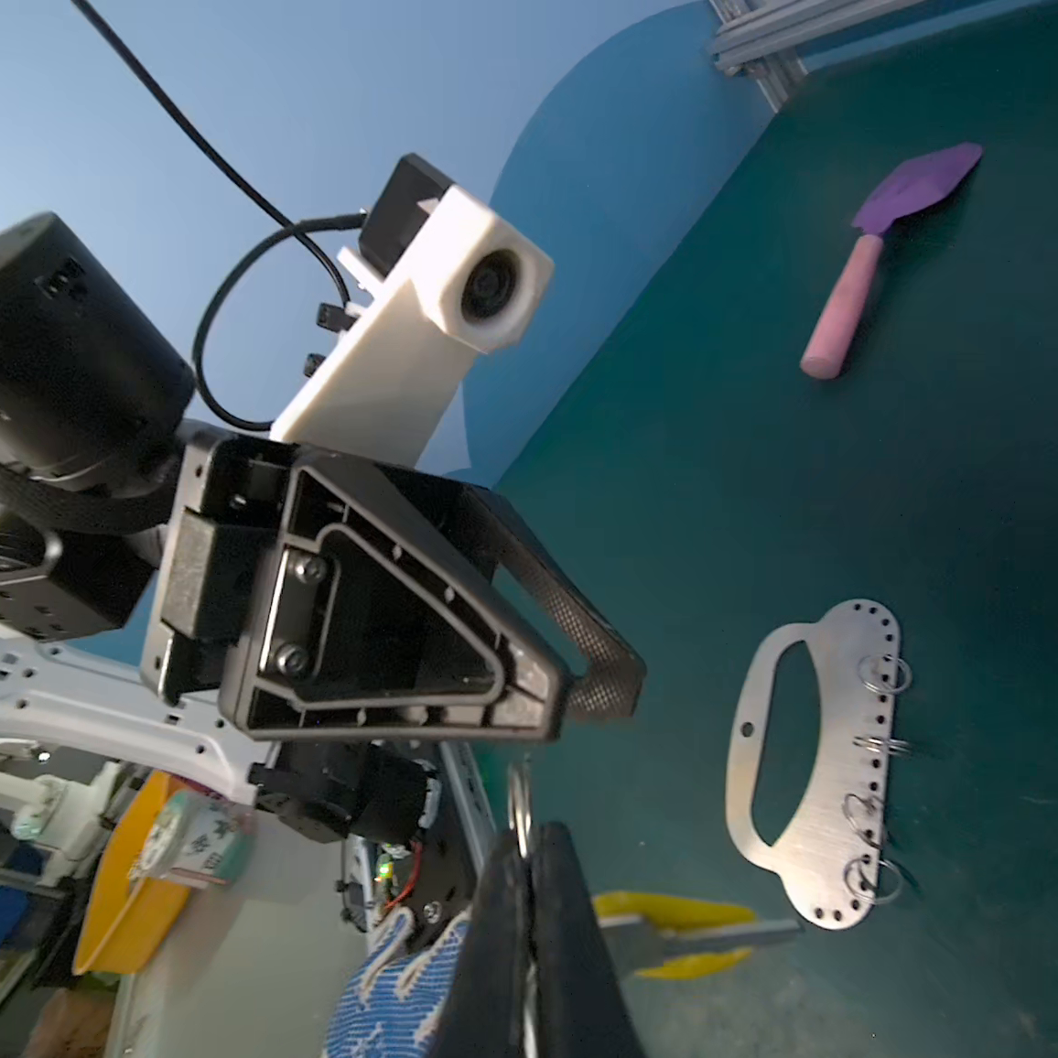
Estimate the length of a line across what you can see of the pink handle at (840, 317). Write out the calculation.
Physical span ≈ 10.7 cm
Edges: (816, 377), (875, 235)
Span in pixels = √((875 - 816)² + (377 - 235)²) = 154 px
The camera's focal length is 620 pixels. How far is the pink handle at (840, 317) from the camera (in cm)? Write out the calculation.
Depth = focal length × physical span / span in pixels = 620 × 10.7 / 154 = 43.1 cm
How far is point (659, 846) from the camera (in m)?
0.35
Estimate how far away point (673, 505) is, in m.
0.49
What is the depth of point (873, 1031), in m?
0.25
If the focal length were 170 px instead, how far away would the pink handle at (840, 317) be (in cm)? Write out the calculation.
Depth = focal length × physical span / span in pixels = 170 × 10.7 / 154 = 11.8 cm
